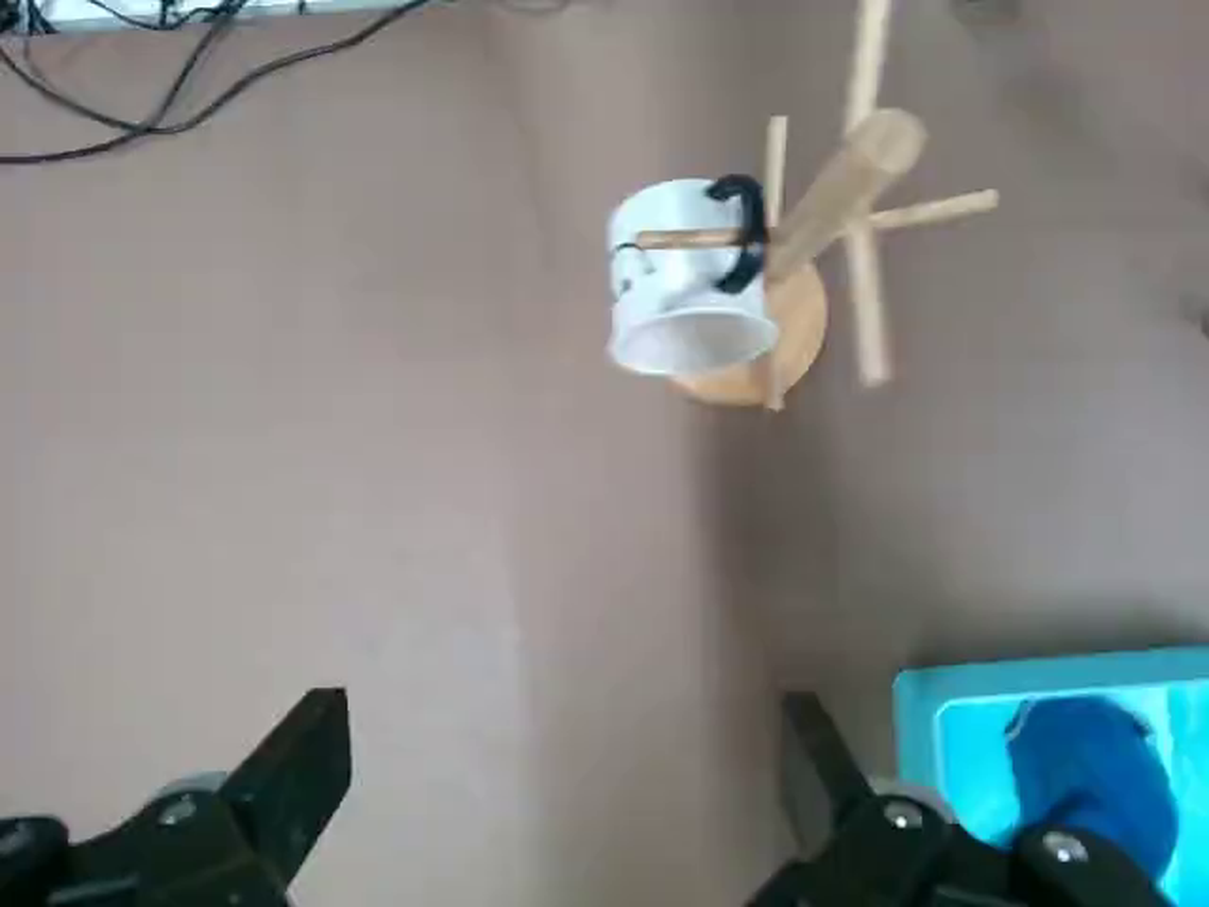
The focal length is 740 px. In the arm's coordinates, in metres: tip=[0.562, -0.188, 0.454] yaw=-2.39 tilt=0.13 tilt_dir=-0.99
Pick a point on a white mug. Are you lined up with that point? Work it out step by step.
White mug: pixel (690, 316)
Spot straight below the gripper: (594, 527)
Error right in the picture ≈ 0.055 m
Error up in the picture ≈ 0.132 m
Picture right, in the arm's axes = (cos(yaw), sin(yaw)) = (cos(-2.39), sin(-2.39)) = (-0.731, -0.683)
Picture up, in the arm's axes = (-sin(yaw), cos(yaw)) = (0.683, -0.731)
Move = error right × picture right + error up × picture up = 0.055 × (-0.731, -0.683) + 0.132 × (0.683, -0.731) = (0.050, -0.134) m
New position = tip + move = (0.562, -0.188) + (0.050, -0.134) = (0.612, -0.322) m
Distance to move = √(0.050² + (-0.134)²) = 0.143 m
Lined up (within 0.02 m)? 0.143 ≥ 0.02, so no
